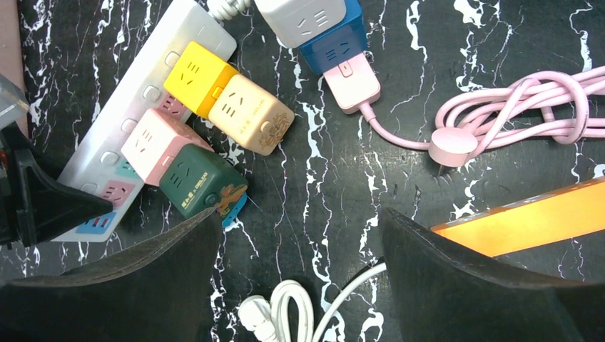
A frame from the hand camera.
> Does nudging the socket at (250, 115) on its left side, as the camera sees it, move it closer or farther, relative to the orange block at (559, 215)?
[A] farther [B] closer
[B]
> In a pixel editor, which arrow, right or left, would you hold to drag a marker placed on the orange block at (559, 215) over to the socket at (250, 115)?
[A] left [B] right
[A]
